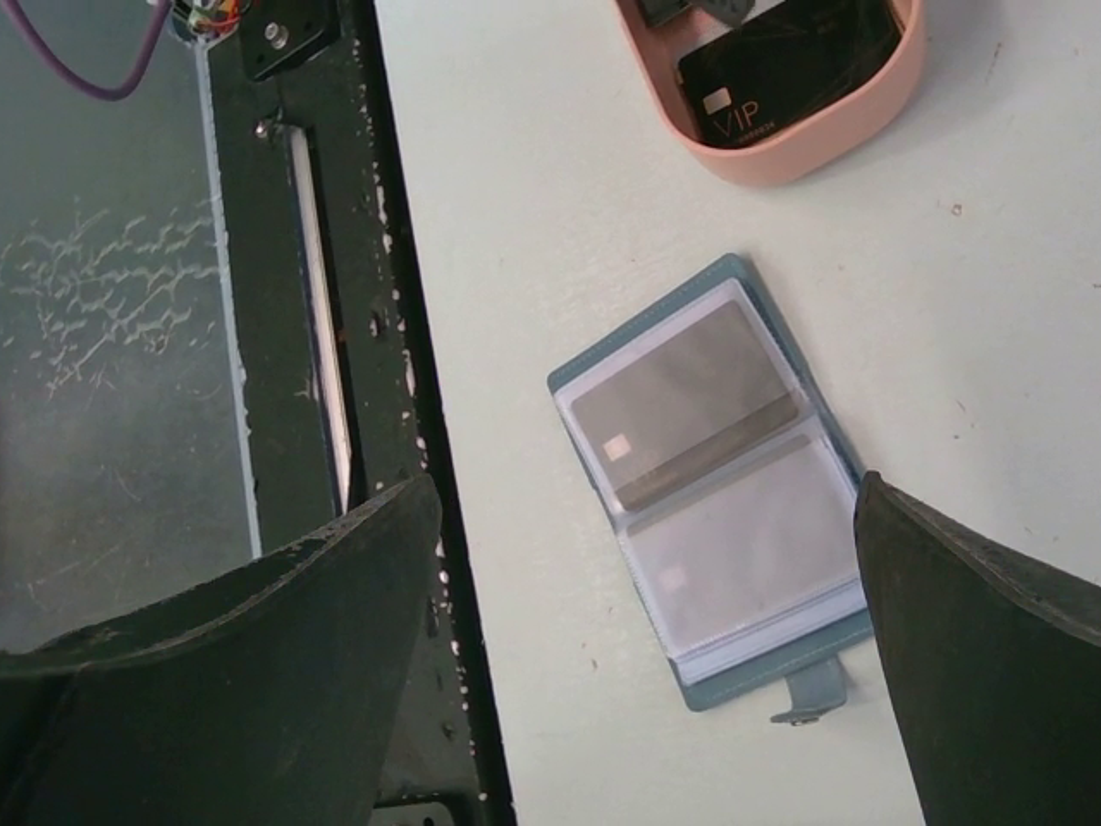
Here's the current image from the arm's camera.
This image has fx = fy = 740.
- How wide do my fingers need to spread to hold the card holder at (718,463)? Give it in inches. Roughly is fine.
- 4 in
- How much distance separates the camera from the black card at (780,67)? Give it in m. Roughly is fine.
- 0.30 m
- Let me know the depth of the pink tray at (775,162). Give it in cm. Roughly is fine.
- 29 cm
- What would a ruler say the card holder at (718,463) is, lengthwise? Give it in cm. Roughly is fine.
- 16 cm
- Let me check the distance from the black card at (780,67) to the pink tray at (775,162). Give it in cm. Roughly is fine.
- 5 cm
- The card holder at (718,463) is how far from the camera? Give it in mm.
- 295 mm
